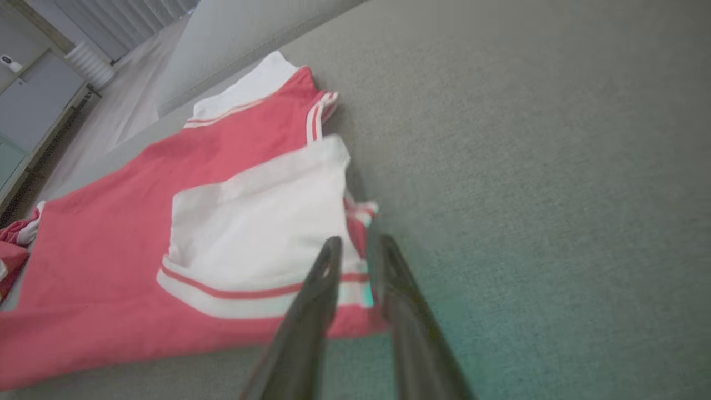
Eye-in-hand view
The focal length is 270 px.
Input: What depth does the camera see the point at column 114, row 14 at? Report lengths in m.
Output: roughly 2.805m
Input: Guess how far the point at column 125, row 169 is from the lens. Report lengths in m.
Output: roughly 0.308m
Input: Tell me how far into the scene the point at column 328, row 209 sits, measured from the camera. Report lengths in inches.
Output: roughly 5.8in
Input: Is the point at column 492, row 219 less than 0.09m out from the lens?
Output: no
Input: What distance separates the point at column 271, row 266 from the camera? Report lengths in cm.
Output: roughly 14.3cm
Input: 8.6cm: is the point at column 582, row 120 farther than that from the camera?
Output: yes
